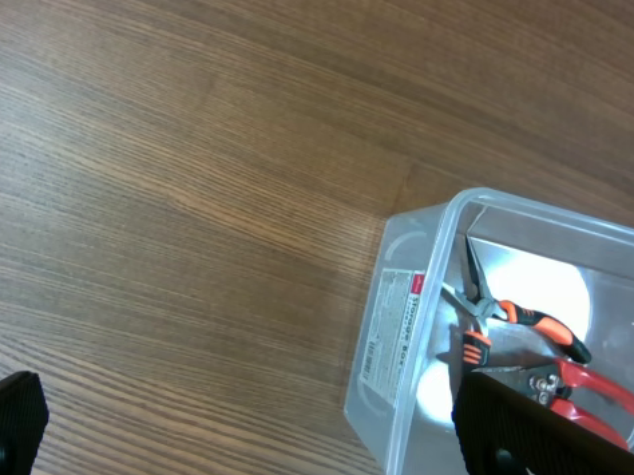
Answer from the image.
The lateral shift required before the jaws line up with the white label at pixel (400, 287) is 9.4 cm to the right.
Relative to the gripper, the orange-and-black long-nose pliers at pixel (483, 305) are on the right.
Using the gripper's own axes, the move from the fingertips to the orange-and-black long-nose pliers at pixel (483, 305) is 17.8 cm to the right, 12.0 cm down and 20.7 cm forward.
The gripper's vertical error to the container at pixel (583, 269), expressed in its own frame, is 11.1 cm down.
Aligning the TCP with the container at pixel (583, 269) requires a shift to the right.
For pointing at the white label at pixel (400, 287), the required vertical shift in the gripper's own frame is down.
